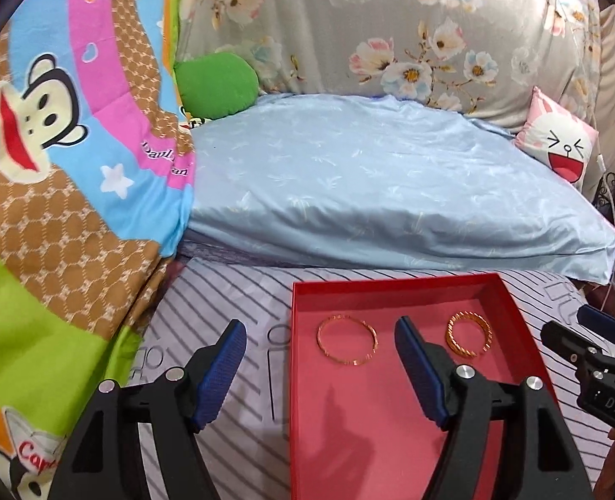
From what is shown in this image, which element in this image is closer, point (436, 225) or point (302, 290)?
point (302, 290)

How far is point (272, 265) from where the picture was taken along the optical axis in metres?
0.42

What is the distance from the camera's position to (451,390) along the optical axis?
0.06 meters

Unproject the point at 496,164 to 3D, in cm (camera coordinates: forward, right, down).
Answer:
(55.4, 52.5, -24.1)

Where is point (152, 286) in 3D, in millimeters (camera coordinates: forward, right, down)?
(295, -205, 48)

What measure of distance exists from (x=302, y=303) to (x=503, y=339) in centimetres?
23.4

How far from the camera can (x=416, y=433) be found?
170 millimetres

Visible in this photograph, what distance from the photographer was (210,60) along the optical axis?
0.70 meters

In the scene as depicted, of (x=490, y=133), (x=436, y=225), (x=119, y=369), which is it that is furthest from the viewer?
(x=490, y=133)

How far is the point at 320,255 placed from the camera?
1.310 ft

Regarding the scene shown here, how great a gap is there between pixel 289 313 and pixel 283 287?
35 mm

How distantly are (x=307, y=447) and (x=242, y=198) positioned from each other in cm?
33.1

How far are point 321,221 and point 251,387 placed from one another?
243 mm

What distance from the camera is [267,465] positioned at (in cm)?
15.7

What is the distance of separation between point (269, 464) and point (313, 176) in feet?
1.32

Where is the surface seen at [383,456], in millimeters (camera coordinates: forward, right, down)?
(158, 61, 173)

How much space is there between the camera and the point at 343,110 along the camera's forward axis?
79.7 cm

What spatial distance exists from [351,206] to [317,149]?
0.22 metres

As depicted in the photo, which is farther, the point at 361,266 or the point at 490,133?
the point at 490,133

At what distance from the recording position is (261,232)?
381 mm

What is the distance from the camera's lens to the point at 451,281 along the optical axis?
9.75 inches

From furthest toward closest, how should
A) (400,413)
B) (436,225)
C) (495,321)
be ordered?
(436,225)
(495,321)
(400,413)

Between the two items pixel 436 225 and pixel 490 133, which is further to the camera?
pixel 490 133
